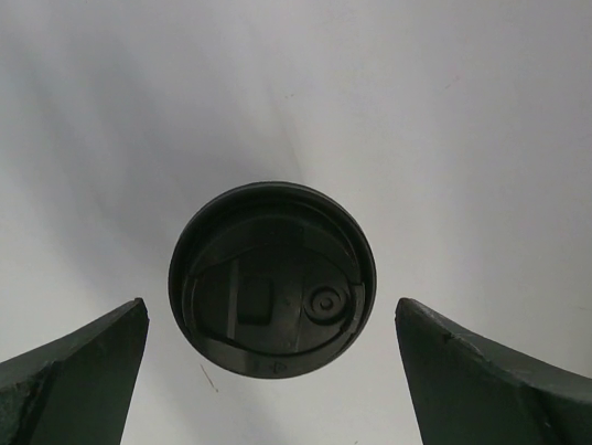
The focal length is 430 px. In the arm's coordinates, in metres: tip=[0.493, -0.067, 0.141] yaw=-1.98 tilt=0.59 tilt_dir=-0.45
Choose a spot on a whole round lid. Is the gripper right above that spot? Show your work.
Whole round lid: at (271, 279)
Spot straight below the gripper: (268, 286)
Gap right in the image ≈ 0.001 m
Gap up in the image ≈ 0.002 m
Image right, in the arm's axes = (cos(yaw), sin(yaw)) = (cos(-1.98), sin(-1.98)) = (-0.398, -0.917)
Image up, in the arm's axes = (-sin(yaw), cos(yaw)) = (0.917, -0.398)
Move = gap right × image right + gap up × image up = 0.001 × (-0.398, -0.917) + 0.002 × (0.917, -0.398) = (0.001, -0.002) m
Goal = tip + move = (0.493, -0.067) + (0.001, -0.002) = (0.494, -0.069) m
Length of the move = √(0.001² + (-0.002)²) = 0.002 m
Lined up (within 0.02 m)? 0.002 < 0.02, so yes
